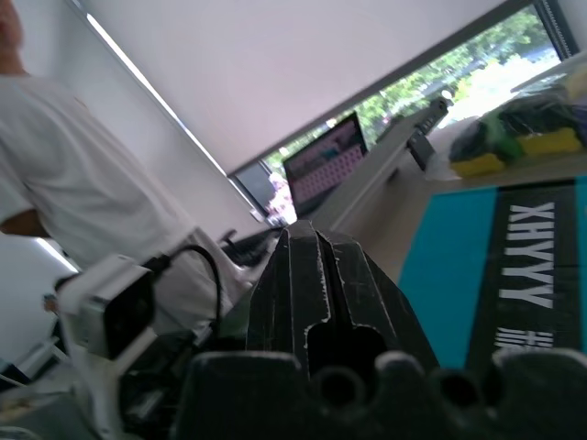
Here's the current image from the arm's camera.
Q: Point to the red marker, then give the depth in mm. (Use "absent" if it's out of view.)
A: absent
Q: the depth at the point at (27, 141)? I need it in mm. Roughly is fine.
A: 926
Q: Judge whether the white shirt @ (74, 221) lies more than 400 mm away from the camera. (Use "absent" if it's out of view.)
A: Yep
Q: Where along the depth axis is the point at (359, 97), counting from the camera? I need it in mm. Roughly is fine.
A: 1147
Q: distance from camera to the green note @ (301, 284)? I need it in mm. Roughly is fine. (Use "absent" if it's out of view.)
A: absent
